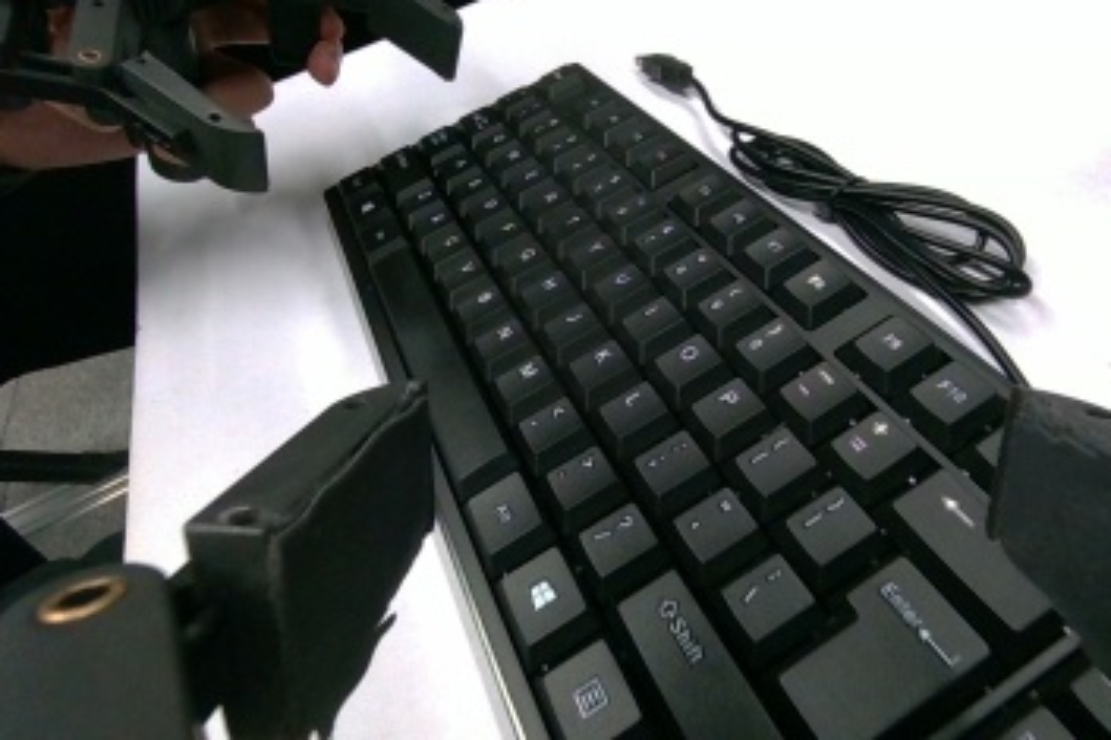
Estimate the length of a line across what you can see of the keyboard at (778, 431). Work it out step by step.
True span ≈ 13.1 cm
Opposite edges: (456, 563), (975, 352)
Span in the image = √((975 − 456)² + (563 − 352)²) = 560 px
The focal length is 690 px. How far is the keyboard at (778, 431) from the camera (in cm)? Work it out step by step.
Distance from the camera = focal length × true span ÷ span in the image = 690 × 13.1 ÷ 560 = 16.1 cm
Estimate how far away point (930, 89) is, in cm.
27.0
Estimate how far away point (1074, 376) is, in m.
0.17
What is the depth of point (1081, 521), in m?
0.08
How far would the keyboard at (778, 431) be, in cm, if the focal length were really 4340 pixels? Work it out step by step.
Distance from the camera = focal length × true span ÷ span in the image = 4340 × 13.1 ÷ 560 = 101.5 cm
